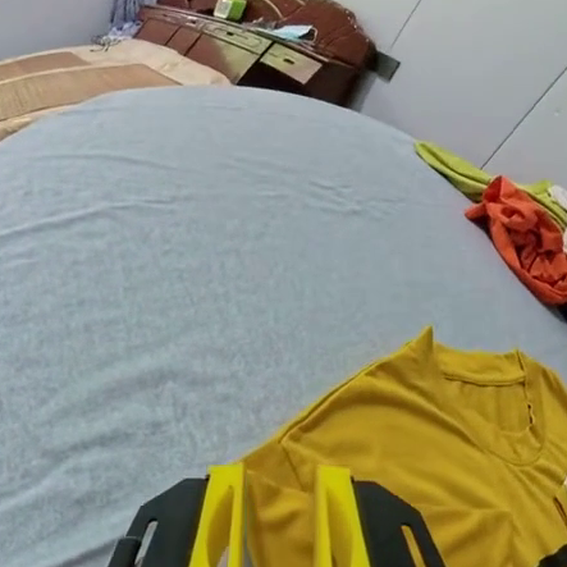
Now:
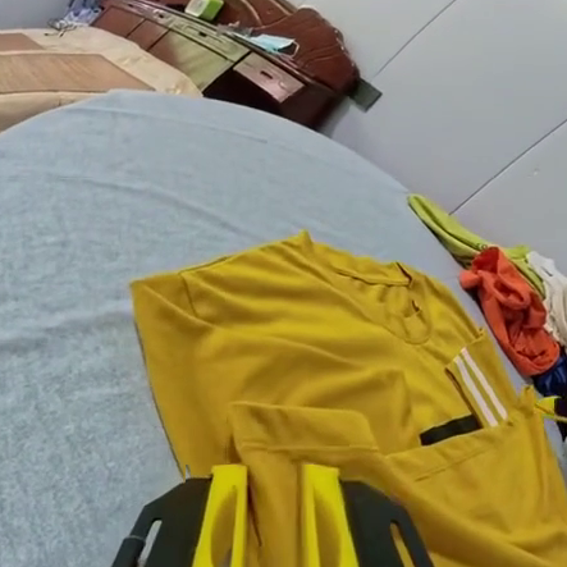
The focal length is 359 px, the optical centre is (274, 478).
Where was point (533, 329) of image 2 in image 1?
[549, 253]
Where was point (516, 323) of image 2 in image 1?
[528, 247]
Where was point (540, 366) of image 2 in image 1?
[564, 293]
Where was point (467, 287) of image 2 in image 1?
[474, 218]
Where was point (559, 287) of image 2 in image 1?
out of view
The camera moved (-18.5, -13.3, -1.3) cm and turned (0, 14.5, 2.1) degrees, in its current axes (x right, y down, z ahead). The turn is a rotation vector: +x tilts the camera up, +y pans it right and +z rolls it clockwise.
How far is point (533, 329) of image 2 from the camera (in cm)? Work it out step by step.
Match in image 1: (549, 253)
Lens distortion: too large to triangulate
Estimated depth ≈ 63.4 cm
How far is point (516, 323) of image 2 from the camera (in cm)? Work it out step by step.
Match in image 1: (528, 247)
Lens distortion: too large to triangulate
Estimated depth ≈ 63.2 cm
